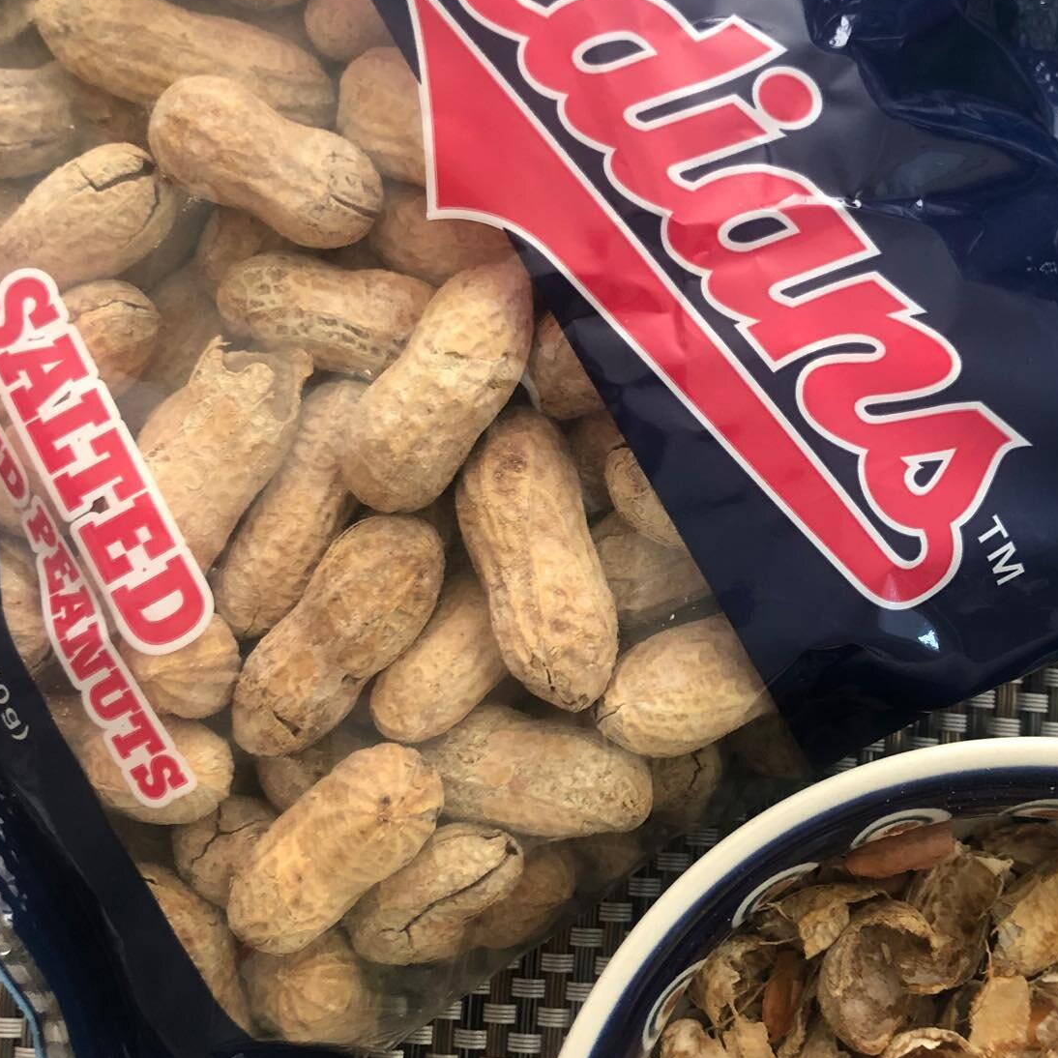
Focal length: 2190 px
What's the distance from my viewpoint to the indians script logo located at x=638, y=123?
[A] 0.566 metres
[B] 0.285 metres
[B]
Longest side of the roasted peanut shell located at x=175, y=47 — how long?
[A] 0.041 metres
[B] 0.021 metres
[A]
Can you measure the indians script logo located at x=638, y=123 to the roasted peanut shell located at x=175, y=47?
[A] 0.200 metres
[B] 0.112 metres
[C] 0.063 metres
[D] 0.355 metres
[C]
